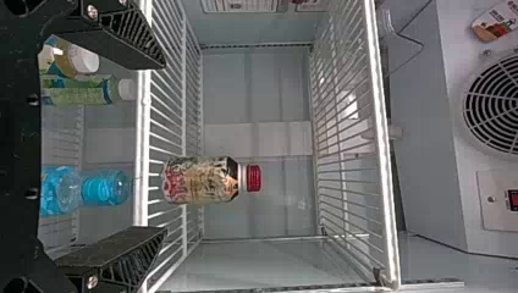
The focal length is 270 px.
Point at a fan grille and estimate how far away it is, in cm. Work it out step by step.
Position in the image: (490, 105)
Opposite edges: (490, 65), (490, 148)
Span in the image = 148 - 65 = 83 px
Physical span: about 13.5 cm
Depth = focal length * physical span / span in the image = 270 * 13.5 / 83 = 43.9 cm
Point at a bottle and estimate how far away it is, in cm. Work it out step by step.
Position in the image: (102, 89)
Opposite edges: (88, 79), (89, 104)
Span in the image = sqrt((89 - 88)^2 + (104 - 79)^2) = 25 px
Physical span: about 4.6 cm
Depth = focal length * physical span / span in the image = 270 * 4.6 / 25 = 49.7 cm
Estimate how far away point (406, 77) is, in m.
0.589
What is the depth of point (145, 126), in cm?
30.8
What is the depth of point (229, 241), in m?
0.592
